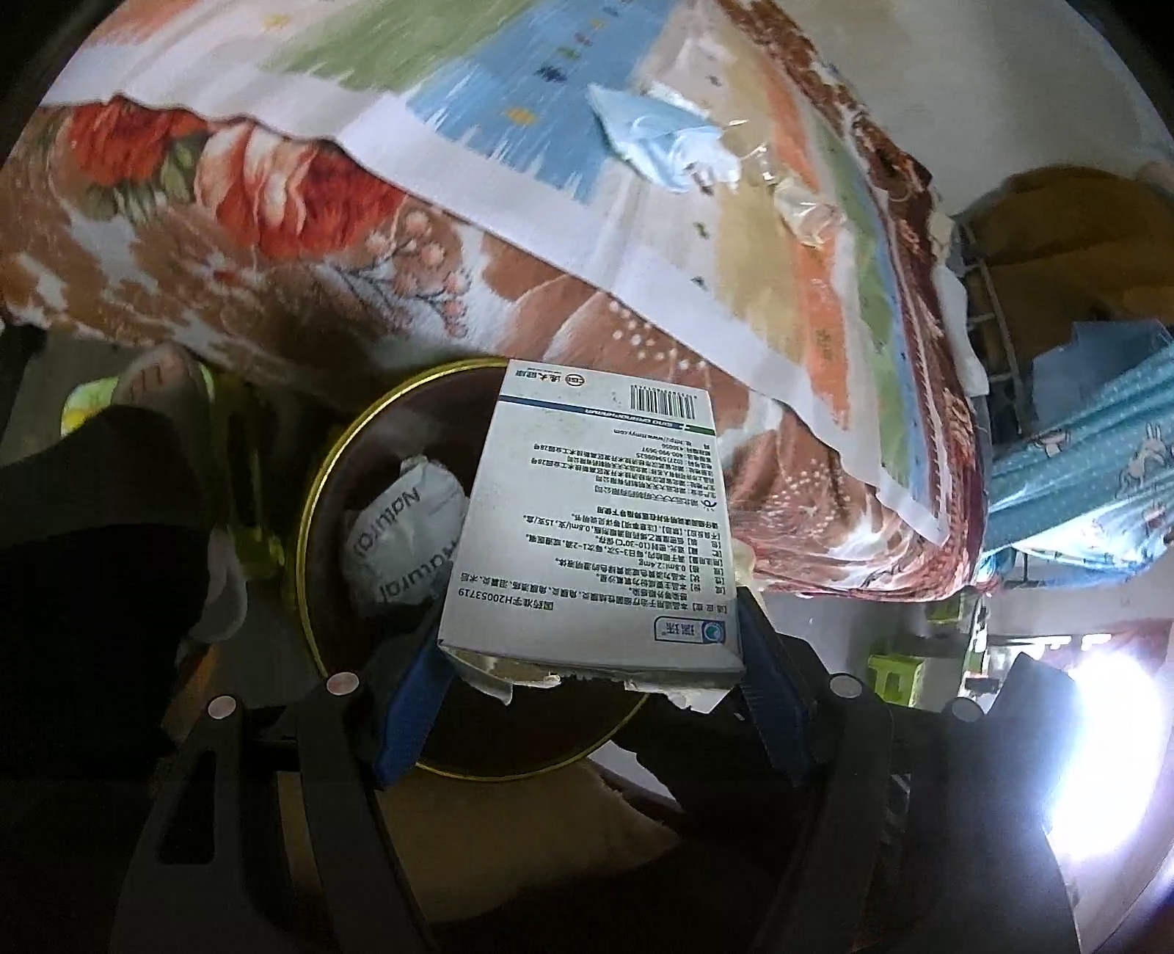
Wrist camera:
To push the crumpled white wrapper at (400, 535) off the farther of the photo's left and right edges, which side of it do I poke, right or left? left
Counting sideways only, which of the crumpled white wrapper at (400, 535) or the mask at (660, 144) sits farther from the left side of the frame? the mask
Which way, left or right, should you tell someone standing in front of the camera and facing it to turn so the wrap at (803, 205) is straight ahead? left
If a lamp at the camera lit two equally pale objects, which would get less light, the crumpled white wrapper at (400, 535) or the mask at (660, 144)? the crumpled white wrapper
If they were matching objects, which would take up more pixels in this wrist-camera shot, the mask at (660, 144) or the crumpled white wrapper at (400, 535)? the mask
